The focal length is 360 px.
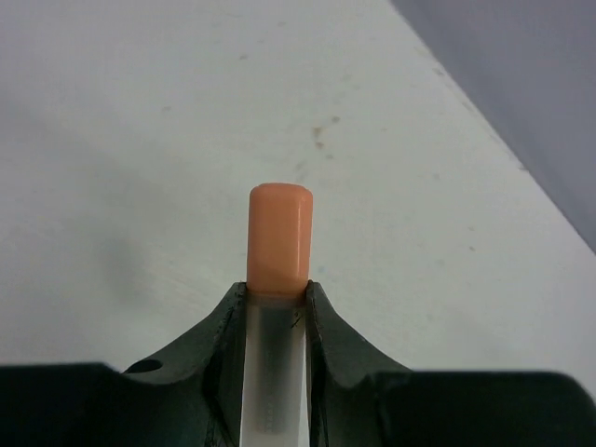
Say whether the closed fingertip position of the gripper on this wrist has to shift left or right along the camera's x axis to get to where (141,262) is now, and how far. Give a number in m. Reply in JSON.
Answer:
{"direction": "left", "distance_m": 0.100}

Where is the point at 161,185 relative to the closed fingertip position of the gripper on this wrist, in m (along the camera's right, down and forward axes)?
(-0.092, -0.053, 0.106)

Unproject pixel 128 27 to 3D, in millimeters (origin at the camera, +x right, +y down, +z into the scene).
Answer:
(-124, -141, 255)

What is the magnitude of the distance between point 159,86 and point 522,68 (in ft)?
1.548

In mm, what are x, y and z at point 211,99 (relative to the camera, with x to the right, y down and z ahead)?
(-72, -100, 284)

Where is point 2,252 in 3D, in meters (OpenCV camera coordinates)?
(-0.169, 0.015, 0.201)

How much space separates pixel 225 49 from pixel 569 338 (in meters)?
0.654

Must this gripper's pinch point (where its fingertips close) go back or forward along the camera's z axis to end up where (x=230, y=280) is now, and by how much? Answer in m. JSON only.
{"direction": "forward", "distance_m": 0.126}

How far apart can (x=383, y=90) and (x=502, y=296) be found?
0.314 meters

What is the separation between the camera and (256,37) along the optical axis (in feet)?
1.032

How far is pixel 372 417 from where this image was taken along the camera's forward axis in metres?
0.041

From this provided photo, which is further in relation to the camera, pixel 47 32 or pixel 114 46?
pixel 114 46

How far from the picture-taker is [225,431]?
8.1cm

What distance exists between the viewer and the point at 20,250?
0.205m

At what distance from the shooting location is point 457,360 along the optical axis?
41.4cm

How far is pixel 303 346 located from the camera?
0.136 metres

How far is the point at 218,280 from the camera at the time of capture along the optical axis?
0.268m

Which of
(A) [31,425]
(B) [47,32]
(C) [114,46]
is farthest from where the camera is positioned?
(C) [114,46]

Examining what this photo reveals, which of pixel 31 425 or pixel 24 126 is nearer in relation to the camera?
pixel 31 425

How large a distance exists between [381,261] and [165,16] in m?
0.282

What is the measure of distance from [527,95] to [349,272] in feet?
1.318

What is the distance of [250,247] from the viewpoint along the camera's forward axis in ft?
0.435

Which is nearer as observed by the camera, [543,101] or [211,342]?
[211,342]

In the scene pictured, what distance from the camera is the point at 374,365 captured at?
6.9 cm

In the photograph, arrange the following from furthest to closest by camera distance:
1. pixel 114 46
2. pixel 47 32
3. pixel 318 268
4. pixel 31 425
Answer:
pixel 318 268
pixel 114 46
pixel 47 32
pixel 31 425

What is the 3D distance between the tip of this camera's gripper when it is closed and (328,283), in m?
0.181

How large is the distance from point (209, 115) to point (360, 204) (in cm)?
16.4
